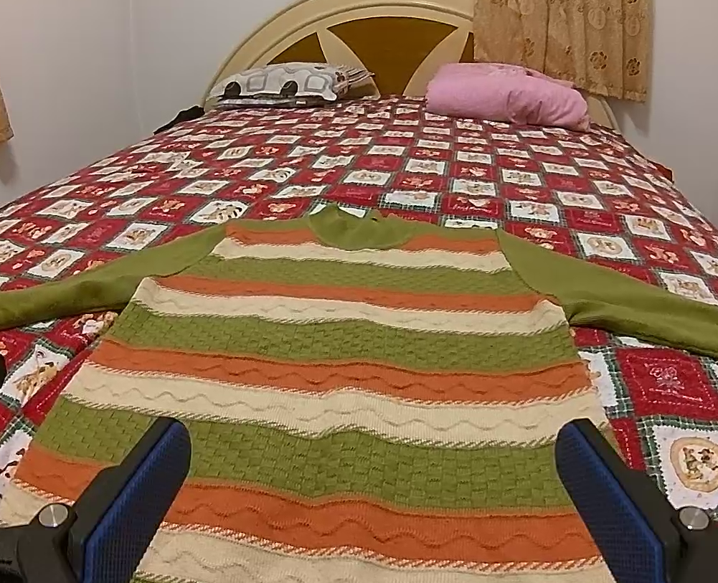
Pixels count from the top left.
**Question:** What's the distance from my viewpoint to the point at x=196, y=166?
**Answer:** 944 mm

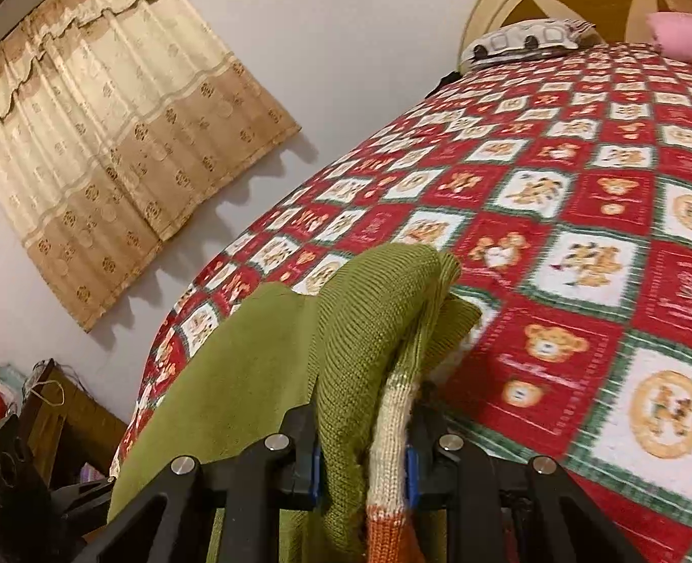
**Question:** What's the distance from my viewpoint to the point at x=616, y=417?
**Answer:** 103 mm

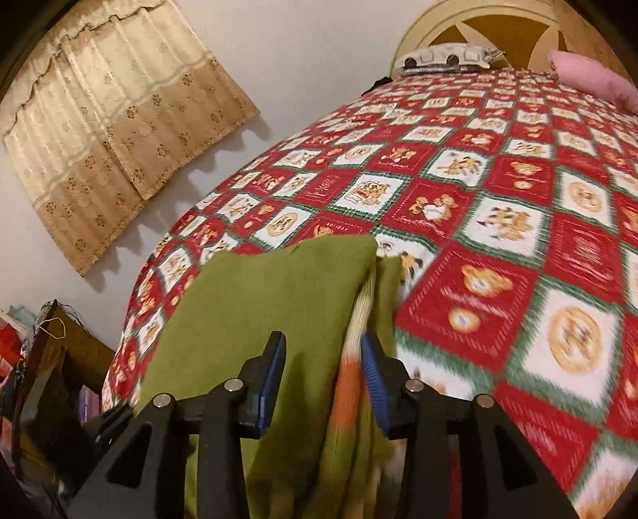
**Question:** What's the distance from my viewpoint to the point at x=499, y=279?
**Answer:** 156 mm

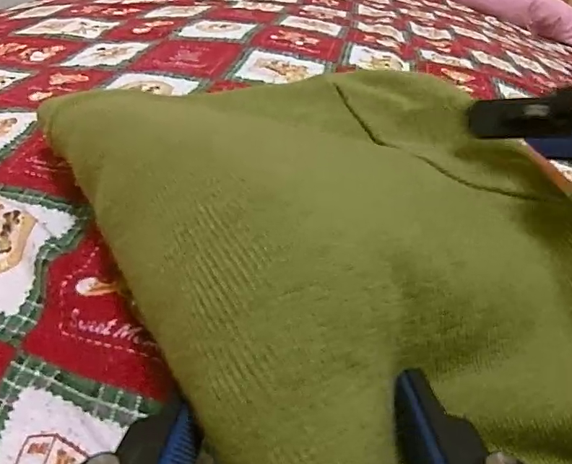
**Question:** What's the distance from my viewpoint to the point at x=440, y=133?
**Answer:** 211 mm

